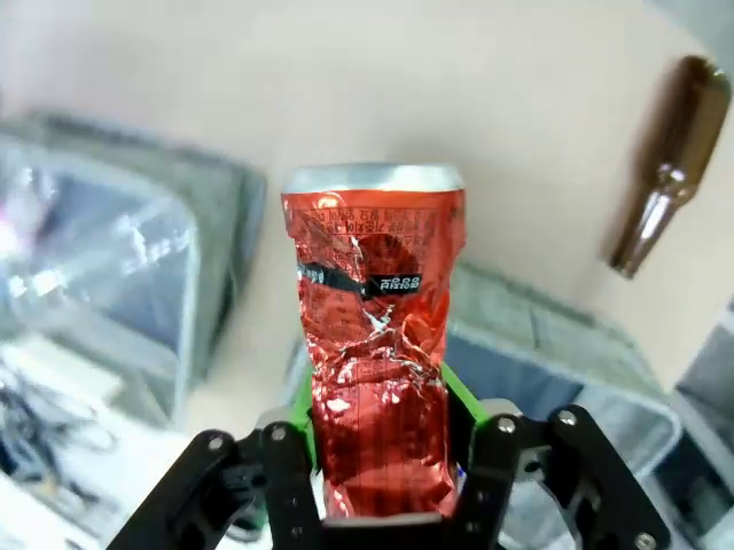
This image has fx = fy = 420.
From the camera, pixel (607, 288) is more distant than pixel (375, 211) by 221 millimetres.
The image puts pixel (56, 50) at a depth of 282 millimetres.
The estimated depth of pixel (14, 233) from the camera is 285 millimetres.
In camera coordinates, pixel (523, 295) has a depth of 309 millimetres.
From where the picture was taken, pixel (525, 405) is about 354 millimetres away.
